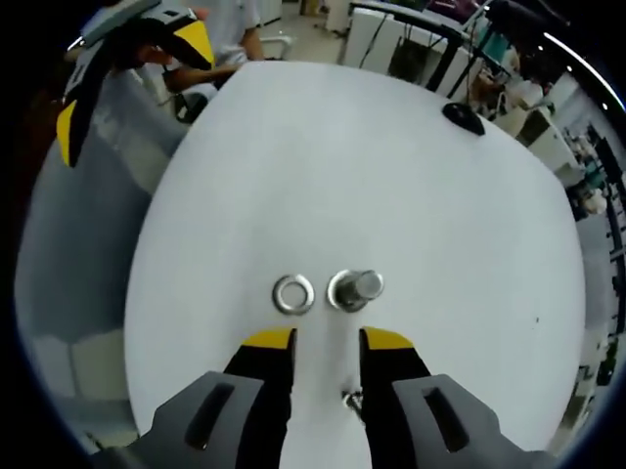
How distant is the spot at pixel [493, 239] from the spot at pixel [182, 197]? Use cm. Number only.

39.0

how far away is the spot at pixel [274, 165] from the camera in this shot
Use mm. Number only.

211

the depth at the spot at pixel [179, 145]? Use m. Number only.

0.224

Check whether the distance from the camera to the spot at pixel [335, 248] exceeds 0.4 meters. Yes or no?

no

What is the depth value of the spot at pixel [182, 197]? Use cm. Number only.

19.0

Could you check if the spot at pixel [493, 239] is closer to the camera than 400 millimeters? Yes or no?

yes

